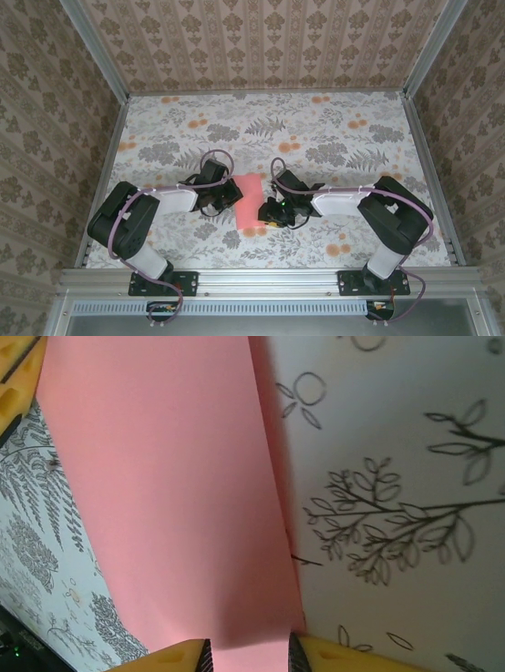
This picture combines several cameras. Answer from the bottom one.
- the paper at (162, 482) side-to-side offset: Left: 2.4 cm
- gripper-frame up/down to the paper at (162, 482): Up: 4.0 cm
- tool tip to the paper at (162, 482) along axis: 2.2 cm
